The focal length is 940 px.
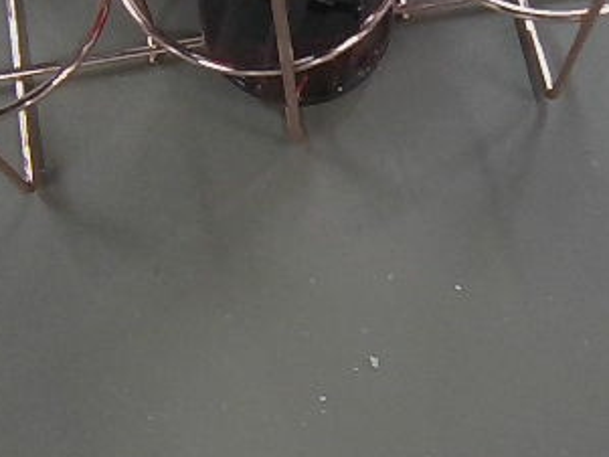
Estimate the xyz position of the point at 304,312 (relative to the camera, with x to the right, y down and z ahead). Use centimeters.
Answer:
(0.0, 2.7, 30.6)

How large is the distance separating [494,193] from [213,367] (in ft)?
0.359

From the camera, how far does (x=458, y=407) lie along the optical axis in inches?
11.59

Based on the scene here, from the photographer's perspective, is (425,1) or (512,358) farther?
(425,1)

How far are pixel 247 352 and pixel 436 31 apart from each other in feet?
0.431

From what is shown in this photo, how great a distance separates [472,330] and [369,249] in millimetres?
43

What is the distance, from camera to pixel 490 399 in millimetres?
295

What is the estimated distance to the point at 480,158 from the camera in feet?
1.045

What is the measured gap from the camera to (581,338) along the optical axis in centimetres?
29.9

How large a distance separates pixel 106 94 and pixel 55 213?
0.045m

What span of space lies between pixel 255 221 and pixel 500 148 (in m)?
0.087

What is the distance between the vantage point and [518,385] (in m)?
0.295

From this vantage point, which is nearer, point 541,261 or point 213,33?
point 213,33

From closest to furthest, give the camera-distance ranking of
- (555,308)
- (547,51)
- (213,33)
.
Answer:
(213,33) → (555,308) → (547,51)

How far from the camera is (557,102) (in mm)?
324

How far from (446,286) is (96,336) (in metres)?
0.114

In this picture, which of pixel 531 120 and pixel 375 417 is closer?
pixel 375 417

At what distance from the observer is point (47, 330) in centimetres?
30.8

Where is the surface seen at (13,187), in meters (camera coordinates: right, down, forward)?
(-0.097, -0.014, 0.323)

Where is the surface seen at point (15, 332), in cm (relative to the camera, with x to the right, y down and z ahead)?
(-9.2, 3.3, 30.8)

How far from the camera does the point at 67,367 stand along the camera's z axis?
305 mm

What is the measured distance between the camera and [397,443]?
292 mm

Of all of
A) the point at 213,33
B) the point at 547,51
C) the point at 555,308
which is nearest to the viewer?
the point at 213,33
